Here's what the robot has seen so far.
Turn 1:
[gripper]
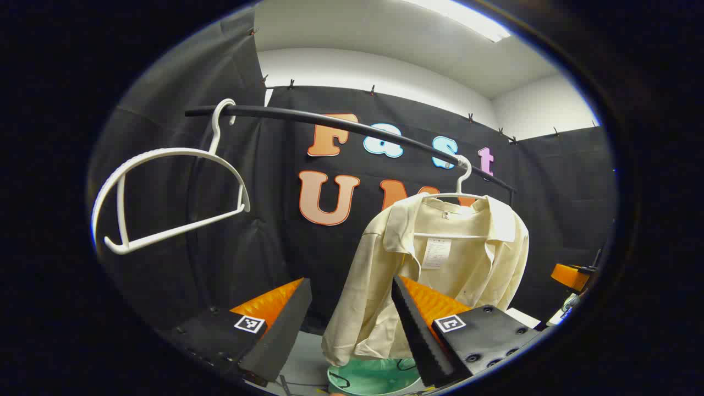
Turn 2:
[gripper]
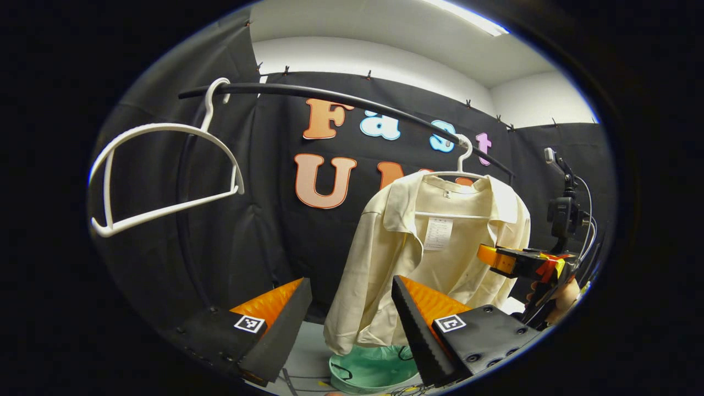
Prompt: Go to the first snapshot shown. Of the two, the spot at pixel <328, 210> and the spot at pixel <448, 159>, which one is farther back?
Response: Of the spot at pixel <328, 210> and the spot at pixel <448, 159>, the one with the larger depth is the spot at pixel <328, 210>.

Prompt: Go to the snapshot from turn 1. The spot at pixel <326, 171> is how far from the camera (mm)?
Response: The spot at pixel <326, 171> has a depth from the camera of 1003 mm.

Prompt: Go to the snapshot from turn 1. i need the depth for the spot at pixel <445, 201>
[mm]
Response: Relative to the camera, the spot at pixel <445, 201> sits at a depth of 1035 mm.

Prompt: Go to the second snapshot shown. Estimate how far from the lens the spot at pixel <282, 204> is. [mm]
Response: From where the picture was taken, the spot at pixel <282, 204> is about 1011 mm away.

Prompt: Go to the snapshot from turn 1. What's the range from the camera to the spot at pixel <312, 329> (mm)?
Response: The distance from the camera to the spot at pixel <312, 329> is 1033 mm.

